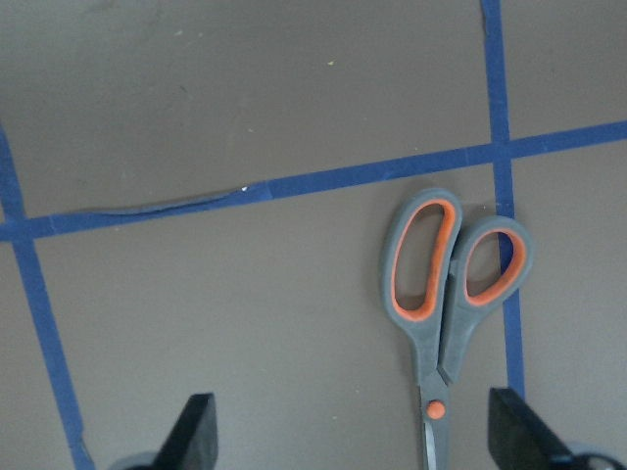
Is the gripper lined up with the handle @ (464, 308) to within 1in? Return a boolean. false
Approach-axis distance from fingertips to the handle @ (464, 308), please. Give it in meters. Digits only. 0.08
